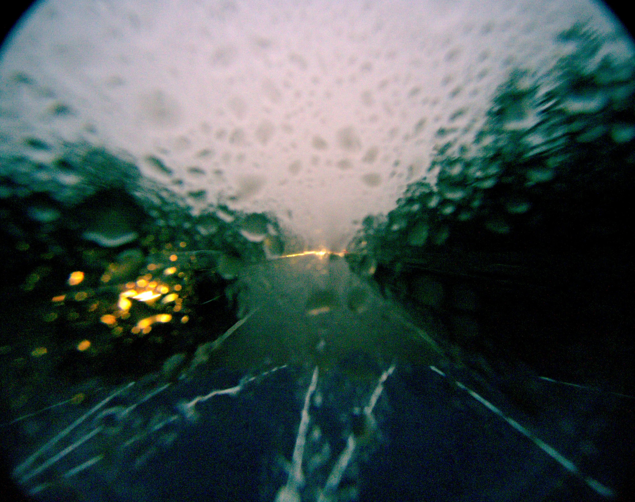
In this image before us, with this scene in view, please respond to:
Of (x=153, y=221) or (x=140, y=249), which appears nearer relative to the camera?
(x=153, y=221)

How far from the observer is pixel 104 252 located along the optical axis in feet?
149

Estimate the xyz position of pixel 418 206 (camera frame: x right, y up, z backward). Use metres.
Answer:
(28.51, 13.47, -63.80)

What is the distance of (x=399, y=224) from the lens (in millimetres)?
76078

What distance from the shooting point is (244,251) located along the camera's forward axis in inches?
1640

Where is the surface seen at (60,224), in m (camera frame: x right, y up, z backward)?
(-33.22, 3.77, -28.71)

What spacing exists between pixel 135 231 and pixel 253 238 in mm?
18150

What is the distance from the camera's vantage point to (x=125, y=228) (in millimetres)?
42018

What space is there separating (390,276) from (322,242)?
30.0ft

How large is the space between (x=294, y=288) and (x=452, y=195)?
191 ft

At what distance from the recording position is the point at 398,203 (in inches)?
3103

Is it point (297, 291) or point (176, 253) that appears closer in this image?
point (297, 291)

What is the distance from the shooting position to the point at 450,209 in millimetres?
46046

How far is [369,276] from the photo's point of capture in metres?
13.0

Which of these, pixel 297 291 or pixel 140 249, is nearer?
pixel 297 291

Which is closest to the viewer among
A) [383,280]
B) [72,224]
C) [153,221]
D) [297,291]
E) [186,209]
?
[297,291]

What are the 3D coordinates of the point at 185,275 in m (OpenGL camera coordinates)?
(-4.14, -0.67, -6.94)

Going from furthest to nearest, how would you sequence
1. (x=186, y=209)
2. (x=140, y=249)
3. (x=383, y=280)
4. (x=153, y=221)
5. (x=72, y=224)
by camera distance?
(x=186, y=209) → (x=140, y=249) → (x=153, y=221) → (x=72, y=224) → (x=383, y=280)

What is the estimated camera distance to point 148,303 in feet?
13.1

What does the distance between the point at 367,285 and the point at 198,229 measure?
21294 millimetres

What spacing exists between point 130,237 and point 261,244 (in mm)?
24713

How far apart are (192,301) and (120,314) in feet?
4.32

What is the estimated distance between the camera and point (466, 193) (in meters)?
68.8
